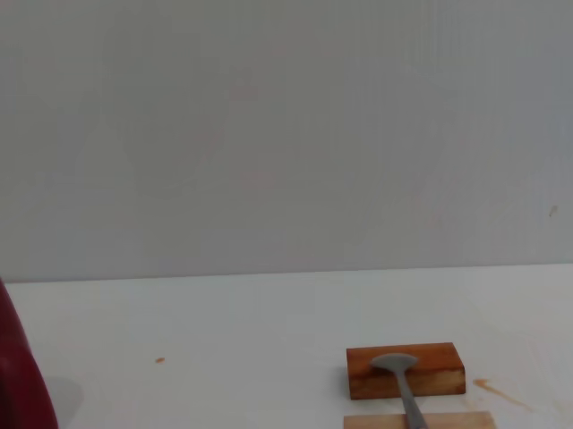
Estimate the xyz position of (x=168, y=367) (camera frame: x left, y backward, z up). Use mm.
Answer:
(78, -344, -96)

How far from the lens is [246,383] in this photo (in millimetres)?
316

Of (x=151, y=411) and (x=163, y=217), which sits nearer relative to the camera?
(x=151, y=411)

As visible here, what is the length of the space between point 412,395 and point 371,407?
22 millimetres

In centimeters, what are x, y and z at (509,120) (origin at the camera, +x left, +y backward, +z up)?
(-16.5, -41.5, 7.3)

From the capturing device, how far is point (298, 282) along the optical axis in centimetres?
46.5

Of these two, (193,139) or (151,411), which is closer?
(151,411)

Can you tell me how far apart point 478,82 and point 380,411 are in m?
0.257

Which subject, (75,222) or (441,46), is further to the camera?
(75,222)

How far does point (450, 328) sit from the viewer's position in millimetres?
359

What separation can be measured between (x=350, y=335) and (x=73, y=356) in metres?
0.189

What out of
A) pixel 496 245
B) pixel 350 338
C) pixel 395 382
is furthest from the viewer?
pixel 496 245

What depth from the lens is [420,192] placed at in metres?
0.444

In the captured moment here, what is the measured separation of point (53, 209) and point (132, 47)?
0.569ft

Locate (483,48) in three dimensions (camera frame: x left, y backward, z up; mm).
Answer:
(-140, -401, 123)

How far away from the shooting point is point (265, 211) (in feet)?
1.548

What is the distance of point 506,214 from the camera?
440 mm

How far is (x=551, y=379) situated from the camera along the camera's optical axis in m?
0.291

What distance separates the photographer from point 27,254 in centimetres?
53.2

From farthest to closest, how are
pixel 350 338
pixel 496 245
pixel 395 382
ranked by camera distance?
pixel 496 245 > pixel 350 338 > pixel 395 382

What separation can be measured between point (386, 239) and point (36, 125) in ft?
1.054

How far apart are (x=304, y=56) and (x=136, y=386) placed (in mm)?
266

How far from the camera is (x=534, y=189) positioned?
430 millimetres
